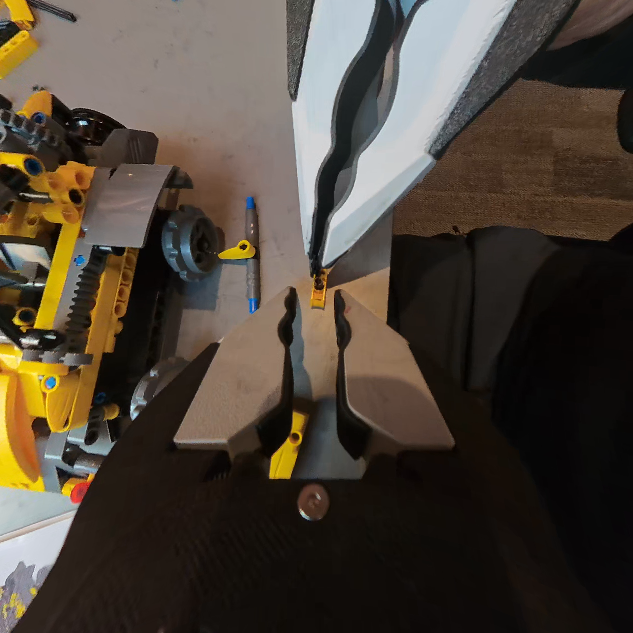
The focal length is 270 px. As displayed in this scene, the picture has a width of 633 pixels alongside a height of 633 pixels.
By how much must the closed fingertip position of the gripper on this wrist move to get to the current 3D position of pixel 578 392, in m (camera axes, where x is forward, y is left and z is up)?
(0.015, -0.165, -0.063)

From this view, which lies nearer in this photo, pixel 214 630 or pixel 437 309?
pixel 214 630

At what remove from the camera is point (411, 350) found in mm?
92

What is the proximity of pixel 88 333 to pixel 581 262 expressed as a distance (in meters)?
0.361

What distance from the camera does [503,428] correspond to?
20.4 cm

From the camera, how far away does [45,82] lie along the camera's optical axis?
7.67 inches

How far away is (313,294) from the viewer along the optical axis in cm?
15.1

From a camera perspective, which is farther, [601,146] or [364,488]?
[601,146]

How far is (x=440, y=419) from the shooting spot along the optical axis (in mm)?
69

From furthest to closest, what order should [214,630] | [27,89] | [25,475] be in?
[27,89] → [25,475] → [214,630]

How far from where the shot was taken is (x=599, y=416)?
0.506ft

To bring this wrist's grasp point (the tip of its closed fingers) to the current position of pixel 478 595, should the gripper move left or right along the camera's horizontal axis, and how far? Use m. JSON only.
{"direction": "right", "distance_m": 0.025}

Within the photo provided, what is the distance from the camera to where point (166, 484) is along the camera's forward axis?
0.183ft

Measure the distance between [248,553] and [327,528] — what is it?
0.014 metres

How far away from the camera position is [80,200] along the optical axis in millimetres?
111

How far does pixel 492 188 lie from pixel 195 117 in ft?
3.274

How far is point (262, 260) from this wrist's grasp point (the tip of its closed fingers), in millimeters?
39

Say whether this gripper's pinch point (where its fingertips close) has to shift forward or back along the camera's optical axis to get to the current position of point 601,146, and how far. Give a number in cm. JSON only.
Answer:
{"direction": "forward", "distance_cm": 71.8}

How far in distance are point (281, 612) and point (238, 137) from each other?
21.9cm

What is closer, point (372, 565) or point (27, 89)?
point (372, 565)

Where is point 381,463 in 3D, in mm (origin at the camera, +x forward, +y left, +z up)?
(59, -14, -33)

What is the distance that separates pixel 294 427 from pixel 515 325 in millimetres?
208

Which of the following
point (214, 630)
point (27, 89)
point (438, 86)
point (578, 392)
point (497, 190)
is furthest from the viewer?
point (497, 190)

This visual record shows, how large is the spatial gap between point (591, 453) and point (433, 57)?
212 mm

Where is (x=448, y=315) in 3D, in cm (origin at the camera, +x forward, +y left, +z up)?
(25.0, -12.4, 0.1)

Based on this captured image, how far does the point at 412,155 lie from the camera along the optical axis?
9.3 cm

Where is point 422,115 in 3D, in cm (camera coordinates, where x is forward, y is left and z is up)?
(8.8, -3.5, 6.7)
